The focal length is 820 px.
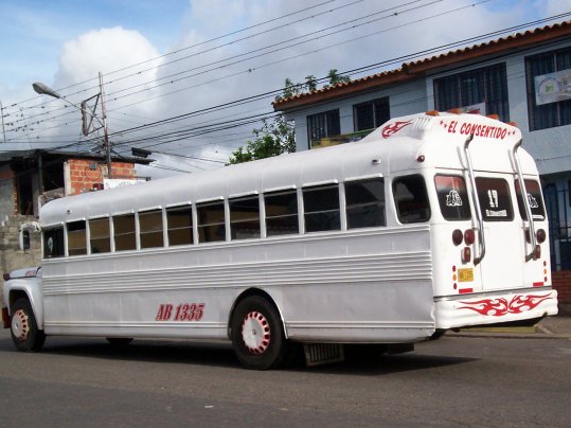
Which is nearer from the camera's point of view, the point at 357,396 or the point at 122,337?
the point at 357,396

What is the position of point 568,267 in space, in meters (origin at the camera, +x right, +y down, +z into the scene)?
(5.71, 1.08, 16.68)

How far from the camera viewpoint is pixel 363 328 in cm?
946

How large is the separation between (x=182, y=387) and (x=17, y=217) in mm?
26470

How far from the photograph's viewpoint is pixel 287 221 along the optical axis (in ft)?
34.2

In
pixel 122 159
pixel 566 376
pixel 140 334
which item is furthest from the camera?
pixel 122 159

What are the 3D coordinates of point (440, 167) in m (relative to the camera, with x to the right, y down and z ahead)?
(1.73, -0.52, 9.23)

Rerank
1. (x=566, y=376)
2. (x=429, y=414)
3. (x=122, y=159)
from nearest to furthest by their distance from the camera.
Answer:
(x=429, y=414) → (x=566, y=376) → (x=122, y=159)

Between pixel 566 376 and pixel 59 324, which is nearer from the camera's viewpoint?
pixel 566 376

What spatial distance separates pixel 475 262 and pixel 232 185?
11.6 ft

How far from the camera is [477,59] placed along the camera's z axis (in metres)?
18.6

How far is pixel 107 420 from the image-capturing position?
302 inches

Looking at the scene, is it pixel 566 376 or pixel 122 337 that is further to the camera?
pixel 122 337

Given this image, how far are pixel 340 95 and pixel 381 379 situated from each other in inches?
517

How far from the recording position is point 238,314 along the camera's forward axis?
10.9 meters

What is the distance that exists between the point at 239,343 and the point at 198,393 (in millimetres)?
1877

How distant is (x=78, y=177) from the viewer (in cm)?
3719

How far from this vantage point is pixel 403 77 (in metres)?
20.1

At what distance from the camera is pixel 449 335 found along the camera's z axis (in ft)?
48.4

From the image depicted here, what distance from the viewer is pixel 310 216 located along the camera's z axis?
33.3 ft

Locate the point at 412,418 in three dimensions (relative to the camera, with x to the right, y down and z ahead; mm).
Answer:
(1104, 1780, 7152)

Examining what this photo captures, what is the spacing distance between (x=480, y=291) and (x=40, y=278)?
8472mm

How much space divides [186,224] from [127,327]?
2.12 metres
